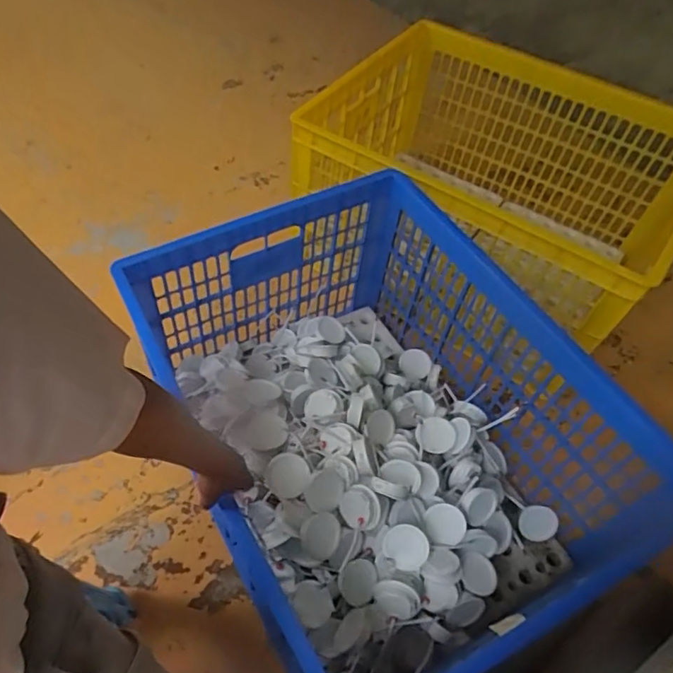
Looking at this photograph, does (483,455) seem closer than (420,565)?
No

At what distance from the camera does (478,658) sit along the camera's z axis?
0.653 meters

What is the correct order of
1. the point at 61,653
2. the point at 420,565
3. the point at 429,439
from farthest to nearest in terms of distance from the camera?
1. the point at 429,439
2. the point at 420,565
3. the point at 61,653

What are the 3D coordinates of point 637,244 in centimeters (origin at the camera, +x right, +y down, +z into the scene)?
(78.2, -23.7, 156.1)

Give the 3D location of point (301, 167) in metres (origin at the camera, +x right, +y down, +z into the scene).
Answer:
(-0.089, -0.401, 1.354)

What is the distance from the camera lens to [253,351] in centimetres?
126.6

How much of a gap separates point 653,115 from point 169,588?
4.893 feet

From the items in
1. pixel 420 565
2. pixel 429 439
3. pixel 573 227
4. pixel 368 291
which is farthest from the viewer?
pixel 573 227

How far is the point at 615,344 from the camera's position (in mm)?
1505

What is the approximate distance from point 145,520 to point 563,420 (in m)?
0.836

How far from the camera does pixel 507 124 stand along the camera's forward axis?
1.592m

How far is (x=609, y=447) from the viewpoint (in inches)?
37.15

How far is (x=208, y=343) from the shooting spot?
1240mm

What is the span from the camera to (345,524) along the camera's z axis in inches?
34.87

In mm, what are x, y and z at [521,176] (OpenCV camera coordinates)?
(522, -454, 1684)

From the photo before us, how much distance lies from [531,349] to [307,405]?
41.4 cm

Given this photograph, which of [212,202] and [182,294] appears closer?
[182,294]

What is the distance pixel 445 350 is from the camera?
4.179 ft

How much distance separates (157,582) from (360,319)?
2.528 feet

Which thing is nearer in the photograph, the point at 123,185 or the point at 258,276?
the point at 258,276

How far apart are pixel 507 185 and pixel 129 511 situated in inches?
53.91

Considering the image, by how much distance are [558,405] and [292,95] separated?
147.4 centimetres

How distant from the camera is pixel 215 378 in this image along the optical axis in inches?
46.29
